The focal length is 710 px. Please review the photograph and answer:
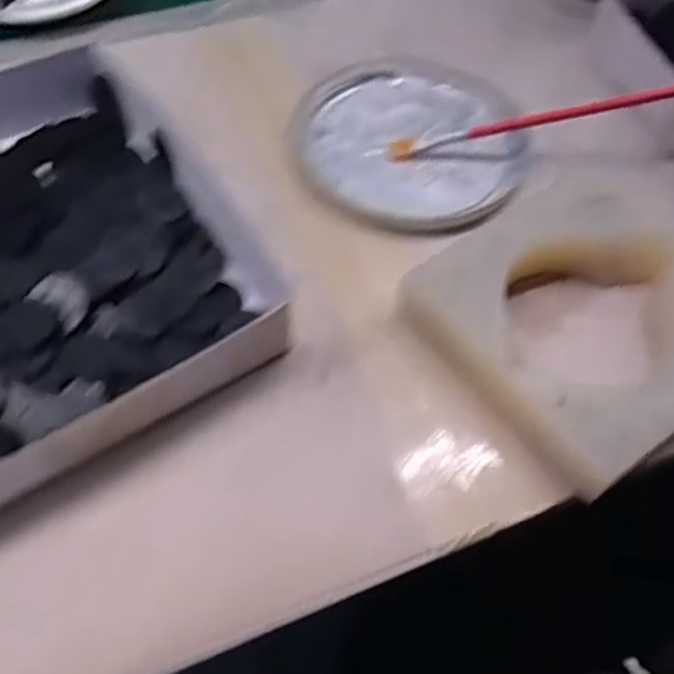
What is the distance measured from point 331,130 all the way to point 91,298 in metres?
0.17

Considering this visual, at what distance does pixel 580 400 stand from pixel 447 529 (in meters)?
0.07

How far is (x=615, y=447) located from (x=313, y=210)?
0.18 m

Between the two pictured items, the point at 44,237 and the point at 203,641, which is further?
the point at 44,237

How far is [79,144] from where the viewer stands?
15.26 inches

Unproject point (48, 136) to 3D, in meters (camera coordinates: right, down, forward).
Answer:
(-0.160, -0.111, 0.392)

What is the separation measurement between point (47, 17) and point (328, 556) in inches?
14.52

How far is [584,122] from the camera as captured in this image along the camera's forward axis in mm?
384

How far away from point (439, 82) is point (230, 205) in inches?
6.42

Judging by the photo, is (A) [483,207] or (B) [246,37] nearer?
(A) [483,207]

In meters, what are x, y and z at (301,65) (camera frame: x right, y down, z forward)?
(-0.023, -0.177, 0.460)

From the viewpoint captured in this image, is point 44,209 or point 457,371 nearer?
point 457,371

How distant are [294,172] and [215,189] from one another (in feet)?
0.14

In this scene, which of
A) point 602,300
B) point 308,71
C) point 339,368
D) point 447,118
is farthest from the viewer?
point 308,71

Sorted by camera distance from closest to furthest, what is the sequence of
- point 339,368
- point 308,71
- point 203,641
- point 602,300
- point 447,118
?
point 203,641, point 339,368, point 602,300, point 447,118, point 308,71

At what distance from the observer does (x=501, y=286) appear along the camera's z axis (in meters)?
0.34

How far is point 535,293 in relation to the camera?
1.152 feet

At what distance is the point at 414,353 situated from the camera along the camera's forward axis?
323 millimetres

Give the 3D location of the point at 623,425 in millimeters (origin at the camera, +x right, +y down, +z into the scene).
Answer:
(114, 35, 285)

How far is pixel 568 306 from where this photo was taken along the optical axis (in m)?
0.35

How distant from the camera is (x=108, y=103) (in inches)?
15.64

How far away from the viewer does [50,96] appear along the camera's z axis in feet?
1.27

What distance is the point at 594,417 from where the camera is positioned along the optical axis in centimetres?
28.5
